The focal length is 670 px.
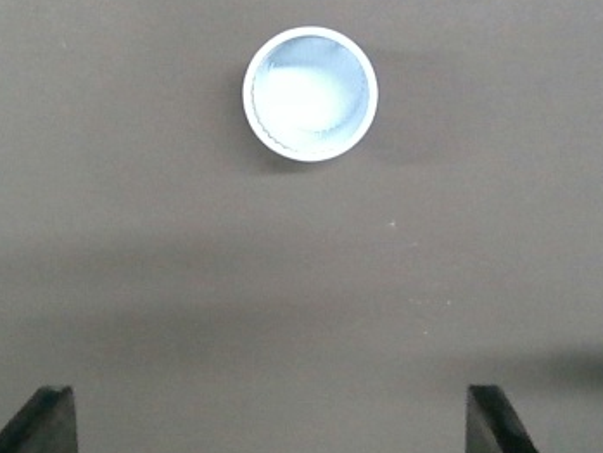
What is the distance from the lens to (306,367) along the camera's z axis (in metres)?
0.607

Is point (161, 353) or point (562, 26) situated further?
point (161, 353)

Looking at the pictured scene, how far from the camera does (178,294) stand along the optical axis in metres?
0.593

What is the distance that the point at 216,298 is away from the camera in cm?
59.2

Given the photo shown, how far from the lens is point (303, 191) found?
22.15 inches

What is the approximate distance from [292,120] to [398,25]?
0.113 meters

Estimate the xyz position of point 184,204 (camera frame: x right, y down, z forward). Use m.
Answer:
(-0.100, -0.019, 0.570)

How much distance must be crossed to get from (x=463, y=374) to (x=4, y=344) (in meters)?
0.413

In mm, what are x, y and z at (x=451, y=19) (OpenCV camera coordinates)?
(120, -164, 520)

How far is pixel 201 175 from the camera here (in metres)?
0.562

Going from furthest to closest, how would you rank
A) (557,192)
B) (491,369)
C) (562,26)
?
1. (491,369)
2. (557,192)
3. (562,26)

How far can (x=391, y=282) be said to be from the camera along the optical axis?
58.2 centimetres

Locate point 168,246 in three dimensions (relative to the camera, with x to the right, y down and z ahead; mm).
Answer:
(-115, 16, 581)

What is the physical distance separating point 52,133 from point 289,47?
8.50 inches

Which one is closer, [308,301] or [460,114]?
[460,114]

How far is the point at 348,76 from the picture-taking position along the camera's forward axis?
0.522m

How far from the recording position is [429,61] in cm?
53.0

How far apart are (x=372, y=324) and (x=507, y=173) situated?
0.173 meters

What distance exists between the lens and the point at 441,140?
54.7cm

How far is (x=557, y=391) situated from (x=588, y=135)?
229mm

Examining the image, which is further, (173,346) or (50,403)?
(173,346)

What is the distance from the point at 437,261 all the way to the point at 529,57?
0.184m

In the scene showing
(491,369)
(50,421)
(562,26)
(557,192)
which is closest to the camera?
(50,421)
